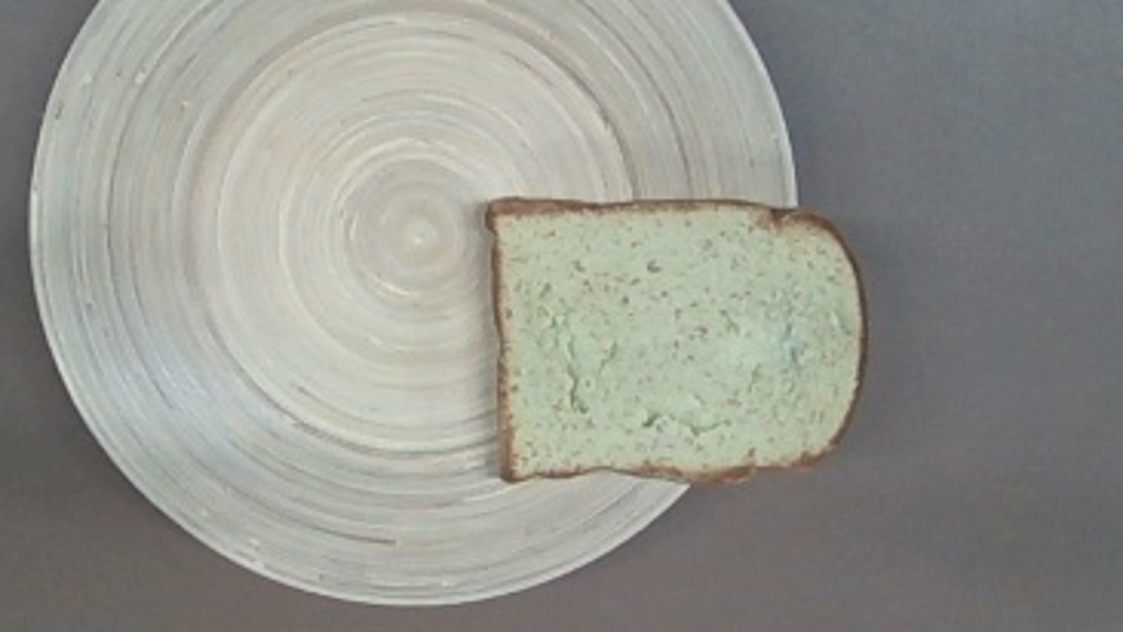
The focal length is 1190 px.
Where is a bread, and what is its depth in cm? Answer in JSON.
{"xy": [676, 339], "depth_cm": 45.9}
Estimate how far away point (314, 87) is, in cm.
47.5
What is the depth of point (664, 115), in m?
0.467
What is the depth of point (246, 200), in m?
0.486
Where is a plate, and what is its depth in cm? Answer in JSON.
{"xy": [391, 38], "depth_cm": 46.8}
